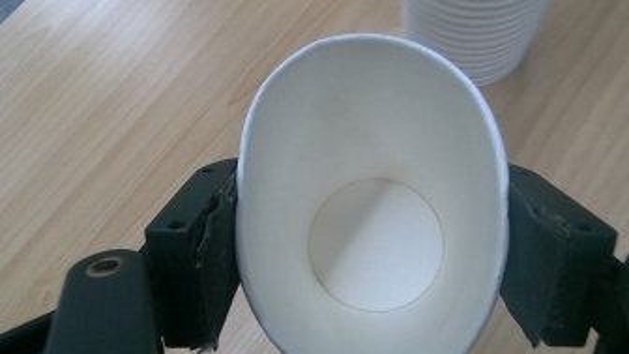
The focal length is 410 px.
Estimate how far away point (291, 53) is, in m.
0.26
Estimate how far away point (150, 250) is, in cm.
7.4
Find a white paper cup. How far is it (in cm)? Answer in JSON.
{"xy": [371, 236], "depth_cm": 14.4}
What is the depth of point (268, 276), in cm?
10.1
